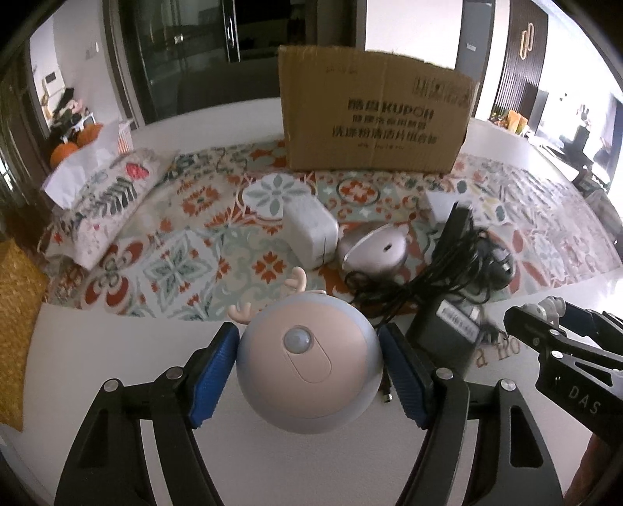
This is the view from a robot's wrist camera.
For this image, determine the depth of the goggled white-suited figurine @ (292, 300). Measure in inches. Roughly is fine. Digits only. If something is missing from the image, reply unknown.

unknown

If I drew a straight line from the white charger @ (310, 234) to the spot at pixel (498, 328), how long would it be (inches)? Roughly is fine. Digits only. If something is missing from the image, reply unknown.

7

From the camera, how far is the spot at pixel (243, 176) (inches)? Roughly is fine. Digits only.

11

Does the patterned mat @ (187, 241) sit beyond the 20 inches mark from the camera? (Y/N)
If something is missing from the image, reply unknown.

N

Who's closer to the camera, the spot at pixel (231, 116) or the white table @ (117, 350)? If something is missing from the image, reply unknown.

white table @ (117, 350)

